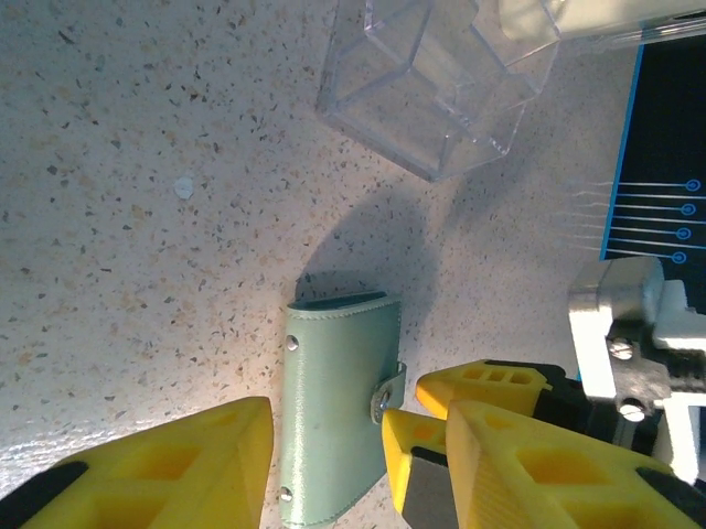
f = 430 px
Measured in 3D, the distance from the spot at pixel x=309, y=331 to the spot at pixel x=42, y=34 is 13 cm.
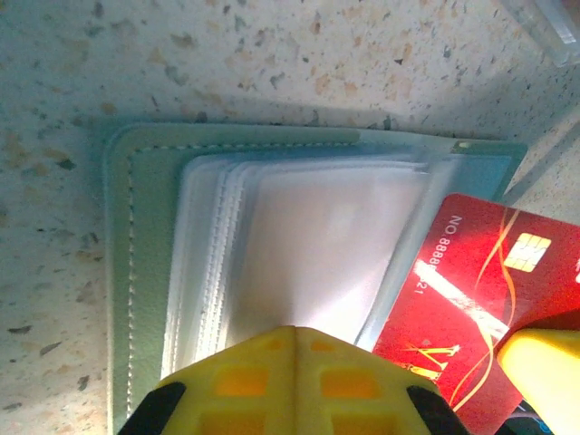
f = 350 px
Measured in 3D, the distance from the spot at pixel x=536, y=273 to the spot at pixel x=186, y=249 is 10 cm.
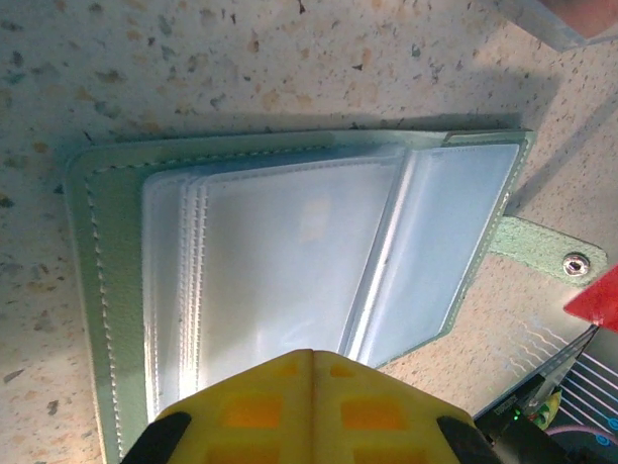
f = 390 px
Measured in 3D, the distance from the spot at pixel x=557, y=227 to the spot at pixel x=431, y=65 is 20 cm.
